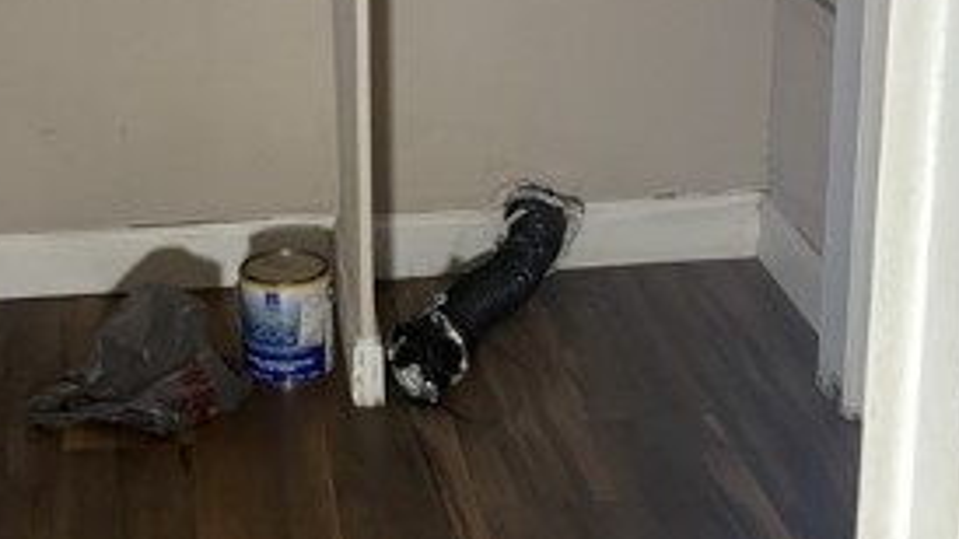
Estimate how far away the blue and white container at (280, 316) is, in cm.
326.6
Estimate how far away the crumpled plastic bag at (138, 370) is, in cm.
322.9
